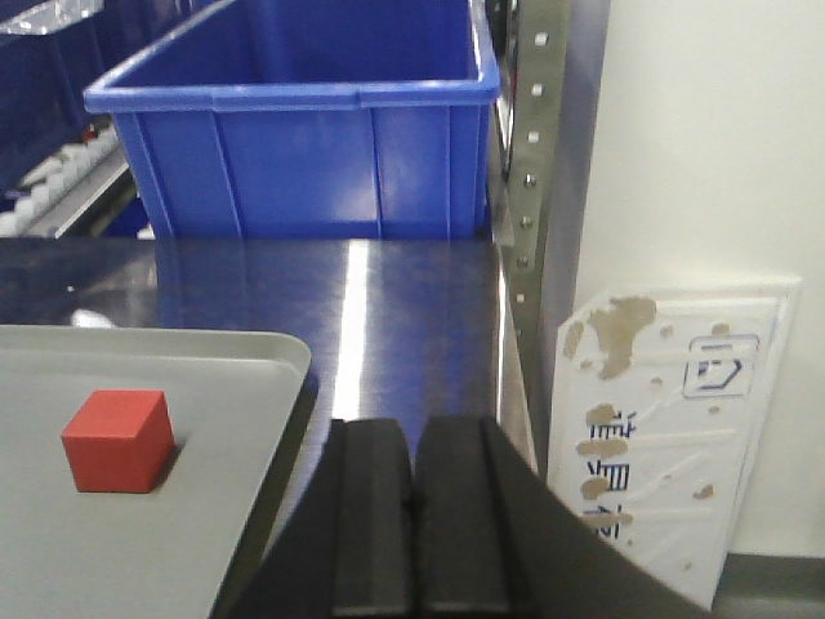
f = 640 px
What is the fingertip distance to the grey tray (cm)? 24.2
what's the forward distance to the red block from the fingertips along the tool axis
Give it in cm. 15.8
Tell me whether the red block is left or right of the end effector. left
